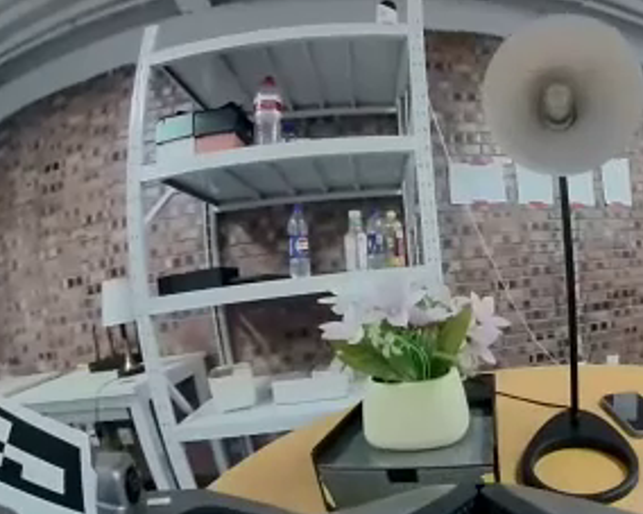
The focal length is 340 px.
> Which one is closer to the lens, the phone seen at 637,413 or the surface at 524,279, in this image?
The phone seen at 637,413.
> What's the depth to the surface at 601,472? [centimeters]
24 centimeters.
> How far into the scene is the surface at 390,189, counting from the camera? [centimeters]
162 centimeters.
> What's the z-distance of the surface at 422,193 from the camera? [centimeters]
103 centimeters.
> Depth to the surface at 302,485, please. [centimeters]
41 centimeters.
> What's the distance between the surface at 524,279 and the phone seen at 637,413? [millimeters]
1343 millimeters.
